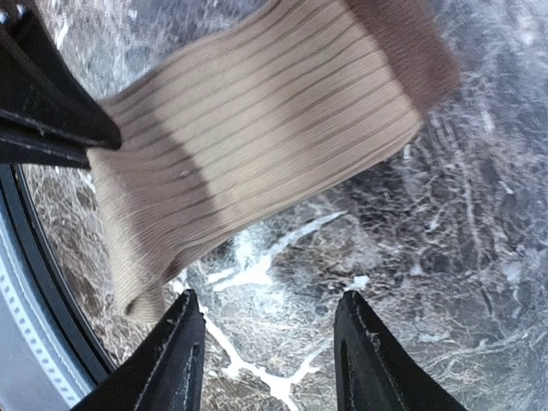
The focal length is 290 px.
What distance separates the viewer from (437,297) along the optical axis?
11.2 cm

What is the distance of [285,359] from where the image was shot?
13.4cm

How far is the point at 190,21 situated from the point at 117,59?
0.153 feet

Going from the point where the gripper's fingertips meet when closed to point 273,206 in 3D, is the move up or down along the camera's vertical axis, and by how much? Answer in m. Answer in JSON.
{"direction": "up", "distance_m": 0.030}

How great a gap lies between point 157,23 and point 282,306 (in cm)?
15.4

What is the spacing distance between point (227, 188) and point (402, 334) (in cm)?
10.3

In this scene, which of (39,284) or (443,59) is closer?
(443,59)

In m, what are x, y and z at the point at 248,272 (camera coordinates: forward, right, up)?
(0.131, -0.008, -0.030)

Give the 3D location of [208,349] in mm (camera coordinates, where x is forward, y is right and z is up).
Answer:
(145, -31, -78)

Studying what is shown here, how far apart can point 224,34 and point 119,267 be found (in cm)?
10.1

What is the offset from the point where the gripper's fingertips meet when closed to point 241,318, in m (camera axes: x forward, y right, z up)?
(0.056, -0.013, -0.025)

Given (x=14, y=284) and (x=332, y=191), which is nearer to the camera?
(x=332, y=191)

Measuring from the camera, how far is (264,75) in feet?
0.353

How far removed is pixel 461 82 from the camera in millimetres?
96

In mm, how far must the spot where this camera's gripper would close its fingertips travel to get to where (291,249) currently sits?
47

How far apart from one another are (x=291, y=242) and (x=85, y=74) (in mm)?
151

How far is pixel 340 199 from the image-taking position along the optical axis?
0.382 feet

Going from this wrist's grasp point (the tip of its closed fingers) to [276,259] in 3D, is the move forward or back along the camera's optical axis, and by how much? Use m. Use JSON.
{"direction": "forward", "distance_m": 0.047}

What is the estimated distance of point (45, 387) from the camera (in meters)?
0.209

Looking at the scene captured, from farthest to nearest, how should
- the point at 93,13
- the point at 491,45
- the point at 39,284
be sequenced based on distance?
the point at 39,284 > the point at 93,13 > the point at 491,45

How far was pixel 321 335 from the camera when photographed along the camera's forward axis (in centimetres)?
12.8

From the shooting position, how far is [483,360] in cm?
10.9

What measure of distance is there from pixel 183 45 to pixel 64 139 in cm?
7.5

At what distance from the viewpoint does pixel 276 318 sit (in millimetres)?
132

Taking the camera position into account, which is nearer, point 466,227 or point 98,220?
point 466,227

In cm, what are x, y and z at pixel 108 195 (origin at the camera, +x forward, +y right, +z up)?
(9.1, -5.4, 0.4)

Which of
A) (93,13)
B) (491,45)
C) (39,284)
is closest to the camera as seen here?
(491,45)
